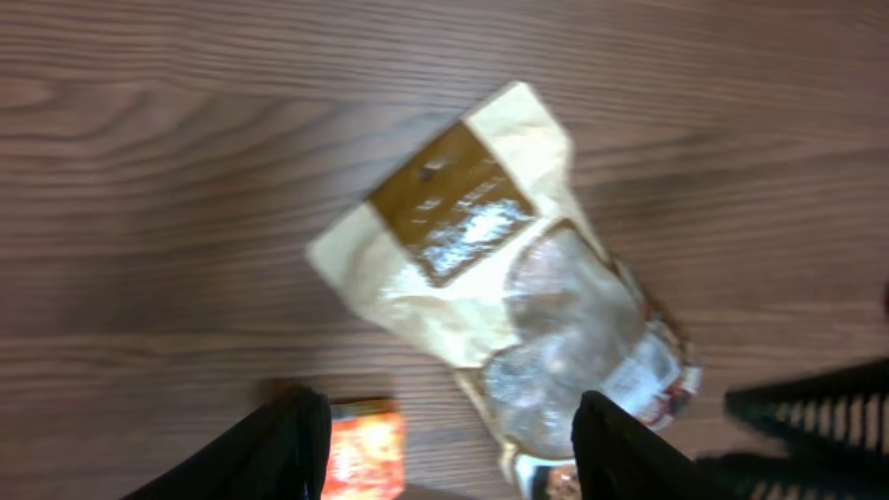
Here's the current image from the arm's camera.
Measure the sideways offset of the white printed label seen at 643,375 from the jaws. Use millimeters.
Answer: About 115 mm right, I think.
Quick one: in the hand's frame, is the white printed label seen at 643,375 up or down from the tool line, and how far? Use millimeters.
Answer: Go 107 mm down.
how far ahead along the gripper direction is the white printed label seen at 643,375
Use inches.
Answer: About 5.2 in along the axis.
